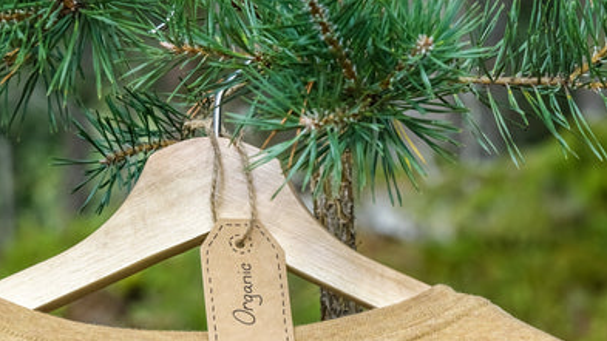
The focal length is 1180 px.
- grip width for the twine string at (221,175) (millimeters): 19
- width of the pine tree trunk at (342,229) (millimeters): 21
- the twine string at (221,175) ↔ the pine tree trunk at (342,229) distance (millimeters): 82
